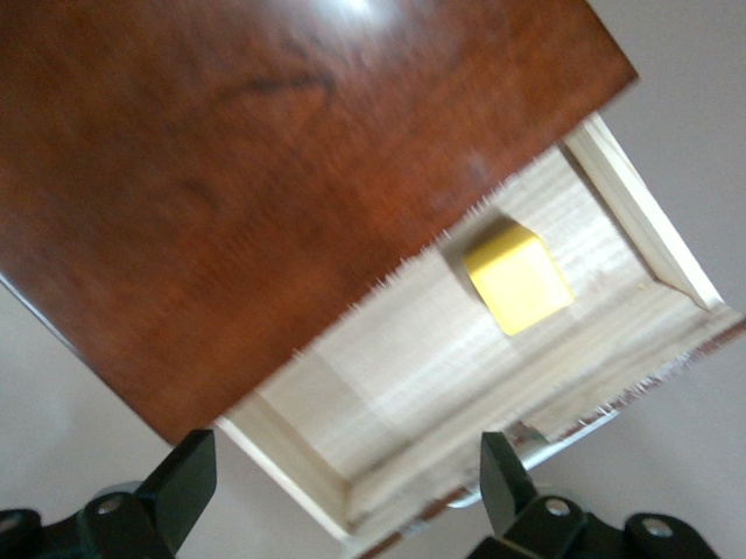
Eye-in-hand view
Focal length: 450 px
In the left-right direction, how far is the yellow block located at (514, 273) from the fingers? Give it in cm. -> Right: 9.7cm
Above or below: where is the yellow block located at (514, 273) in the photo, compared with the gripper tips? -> Above
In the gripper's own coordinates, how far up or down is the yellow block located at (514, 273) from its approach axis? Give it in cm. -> Up: 5.9cm
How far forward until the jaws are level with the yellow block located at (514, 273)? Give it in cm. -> 12.6cm
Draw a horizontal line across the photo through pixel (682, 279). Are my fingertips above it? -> No
